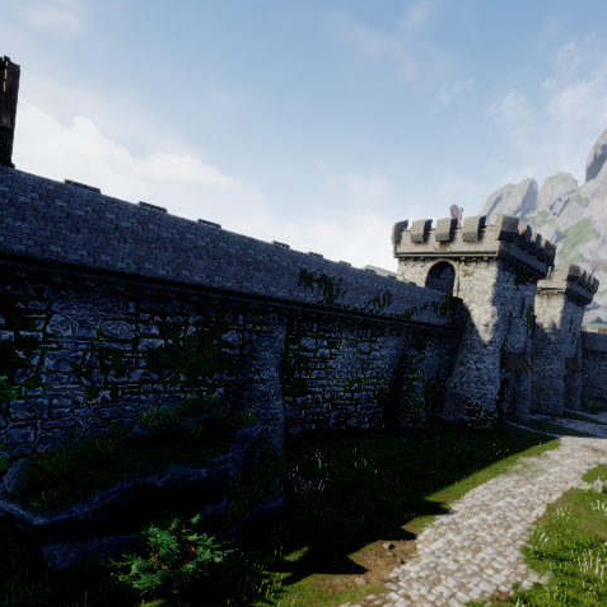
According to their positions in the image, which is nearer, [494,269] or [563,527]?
[563,527]

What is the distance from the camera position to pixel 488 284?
32344 millimetres

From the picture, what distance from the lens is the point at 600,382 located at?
5527 centimetres

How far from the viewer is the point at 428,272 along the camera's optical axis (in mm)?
36598

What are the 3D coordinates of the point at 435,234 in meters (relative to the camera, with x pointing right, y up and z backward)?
(11.69, 5.90, -35.47)

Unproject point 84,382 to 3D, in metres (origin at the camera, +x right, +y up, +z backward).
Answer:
(-8.01, -2.98, -15.49)

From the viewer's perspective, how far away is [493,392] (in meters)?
31.0

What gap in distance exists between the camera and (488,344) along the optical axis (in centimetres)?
3138

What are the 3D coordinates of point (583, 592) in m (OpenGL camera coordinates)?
(8.07, -8.32, -10.50)

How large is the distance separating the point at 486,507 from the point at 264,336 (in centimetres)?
1274

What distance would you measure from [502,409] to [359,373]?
61.1 ft

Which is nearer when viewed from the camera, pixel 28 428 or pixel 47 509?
pixel 47 509

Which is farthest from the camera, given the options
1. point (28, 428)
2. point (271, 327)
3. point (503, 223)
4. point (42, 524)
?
point (503, 223)

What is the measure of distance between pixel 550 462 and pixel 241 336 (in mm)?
20278

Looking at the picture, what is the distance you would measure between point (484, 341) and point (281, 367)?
18.5 m

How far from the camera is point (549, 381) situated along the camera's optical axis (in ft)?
146

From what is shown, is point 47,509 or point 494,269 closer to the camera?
point 47,509

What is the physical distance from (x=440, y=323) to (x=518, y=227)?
10.5 m

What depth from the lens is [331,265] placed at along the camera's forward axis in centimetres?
2290

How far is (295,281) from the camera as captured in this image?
21.3 meters

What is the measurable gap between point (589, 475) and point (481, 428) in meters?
9.49

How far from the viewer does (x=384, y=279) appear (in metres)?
26.3

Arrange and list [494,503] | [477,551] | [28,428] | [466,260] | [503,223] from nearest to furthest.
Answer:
[477,551] < [28,428] < [494,503] < [503,223] < [466,260]
